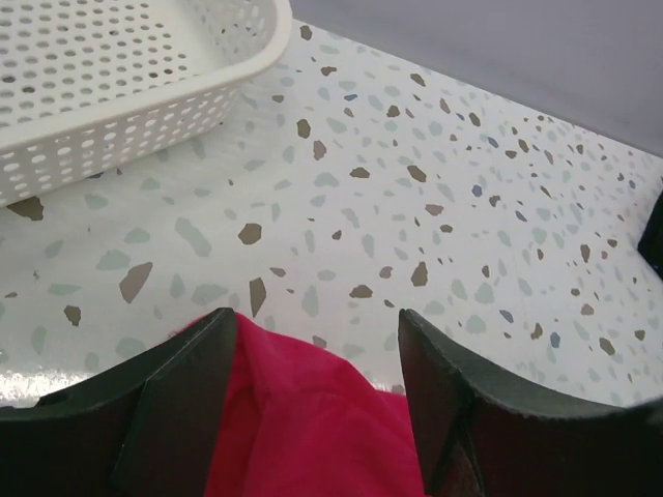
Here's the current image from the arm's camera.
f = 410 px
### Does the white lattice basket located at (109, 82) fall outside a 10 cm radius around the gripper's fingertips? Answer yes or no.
yes

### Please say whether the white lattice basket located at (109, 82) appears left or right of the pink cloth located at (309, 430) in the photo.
left

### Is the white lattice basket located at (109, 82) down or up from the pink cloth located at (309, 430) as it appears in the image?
up

